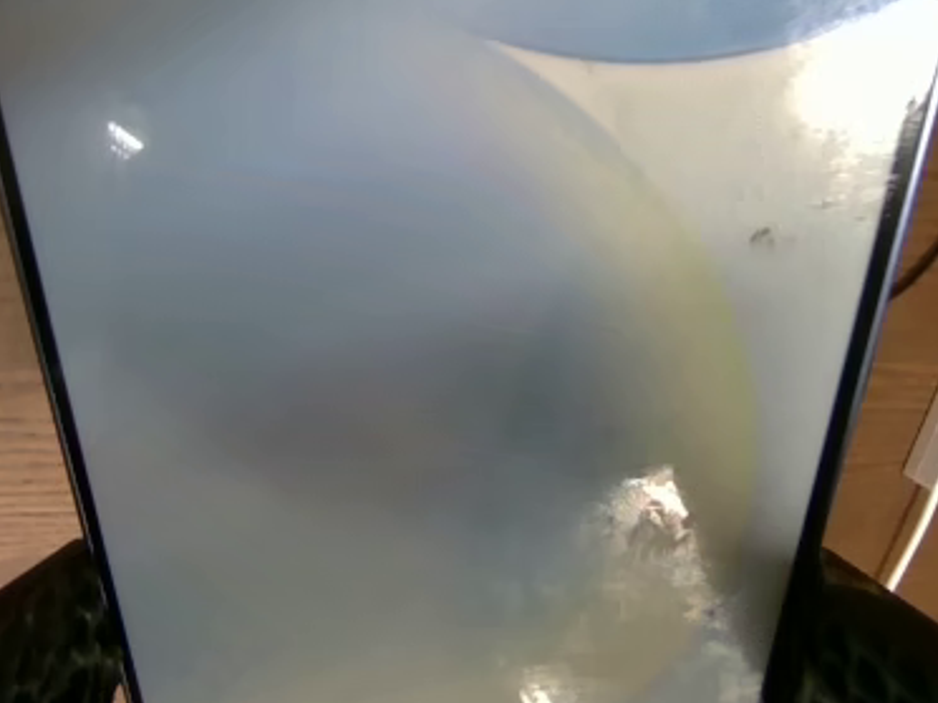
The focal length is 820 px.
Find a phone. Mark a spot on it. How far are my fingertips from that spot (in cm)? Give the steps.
Where the fingertips would meet: at (452, 583), depth: about 9.5 cm
Phone: at (462, 107), depth: about 6.6 cm
Forward = object depth - fingertip depth = 6.6 - 9.5 = -2.9 cm
Right of the fingertips: about 0.1 cm
Down from the fingertips: about -4.9 cm
Total distance = sqrt(forward^2 + right^2 + down^2) = sqrt((-2.9)^2 + 0.1^2 + (-4.9)^2) = 5.7 cm
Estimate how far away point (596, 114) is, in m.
0.065
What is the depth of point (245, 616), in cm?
8.9
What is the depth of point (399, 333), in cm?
7.4
